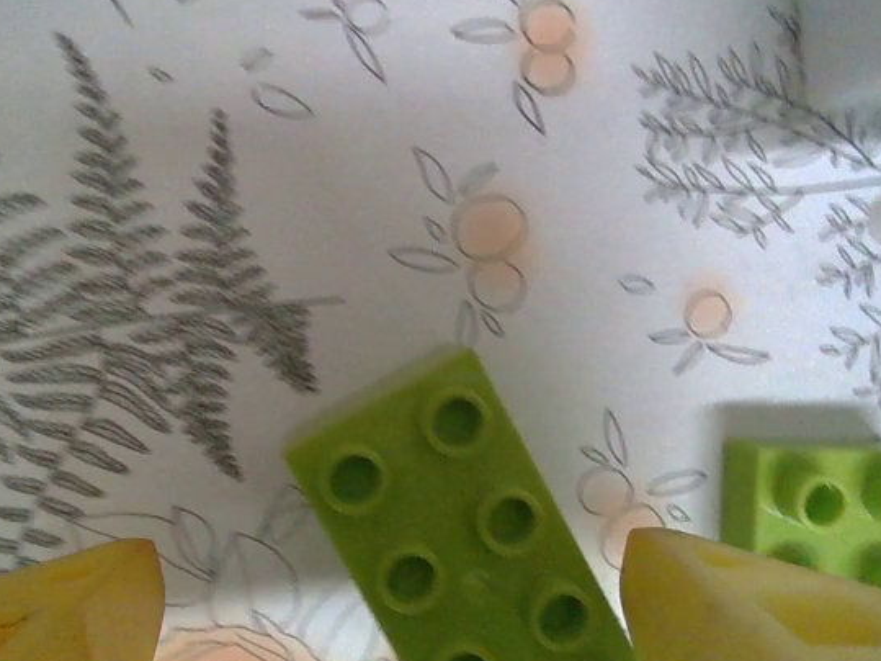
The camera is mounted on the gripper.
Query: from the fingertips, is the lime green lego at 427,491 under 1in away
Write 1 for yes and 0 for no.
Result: 1
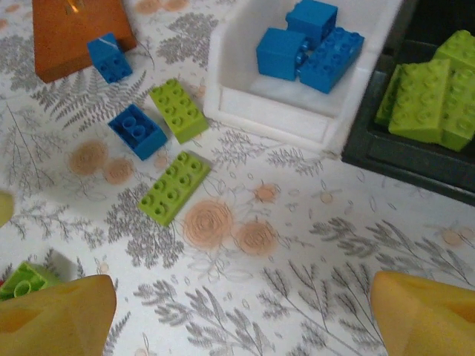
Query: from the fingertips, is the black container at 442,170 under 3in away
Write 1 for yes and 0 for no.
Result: 0
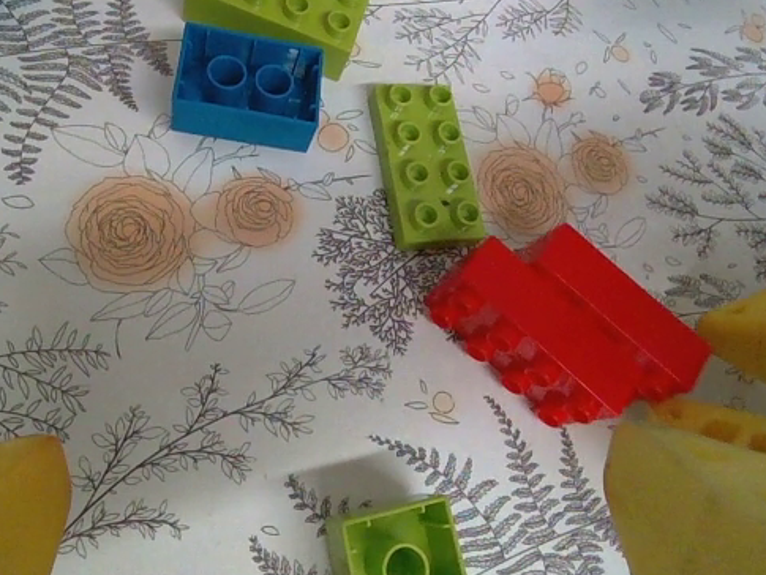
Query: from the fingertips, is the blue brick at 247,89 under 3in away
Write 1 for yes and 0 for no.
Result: 0
